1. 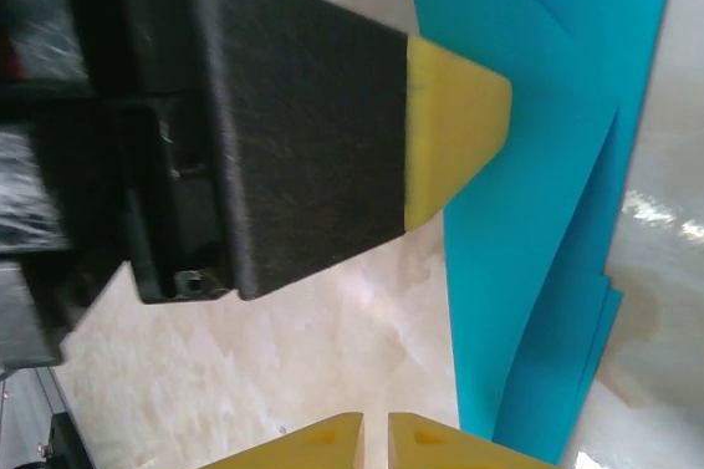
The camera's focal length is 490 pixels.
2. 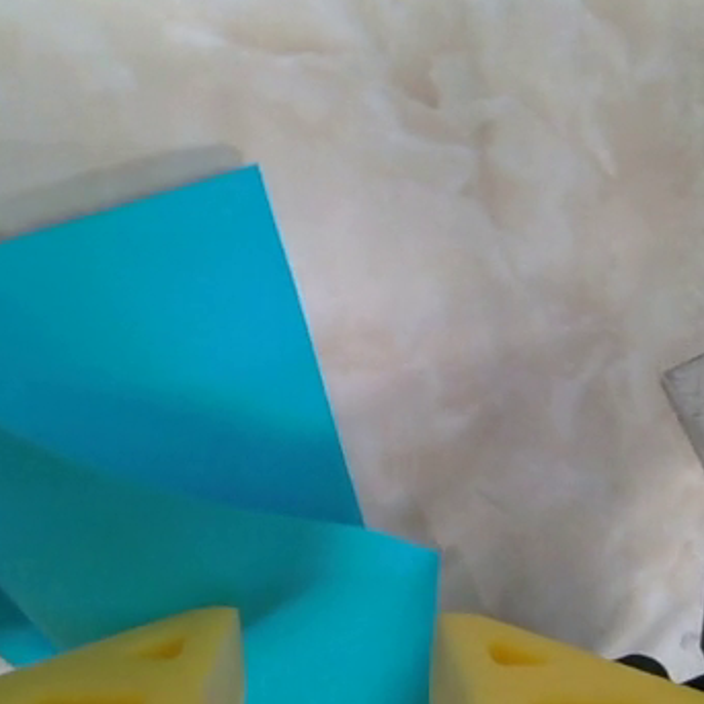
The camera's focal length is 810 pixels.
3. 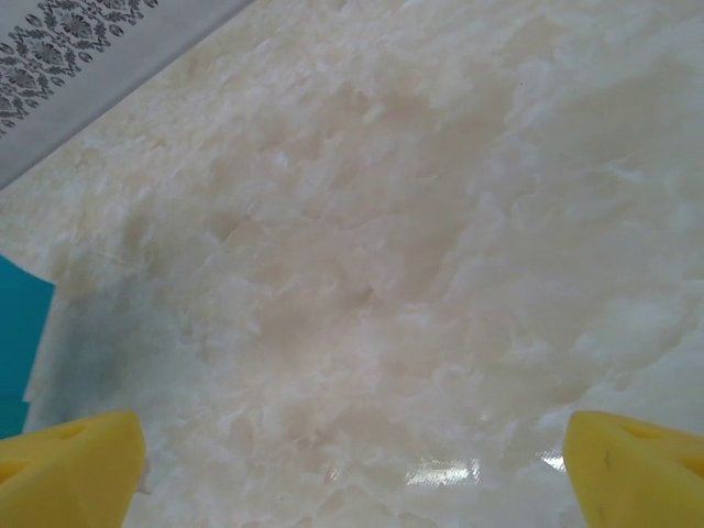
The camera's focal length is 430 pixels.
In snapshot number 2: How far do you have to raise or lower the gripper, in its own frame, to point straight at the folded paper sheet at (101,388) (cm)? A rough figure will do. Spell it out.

Two centimetres up

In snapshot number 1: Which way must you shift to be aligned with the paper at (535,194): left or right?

Right

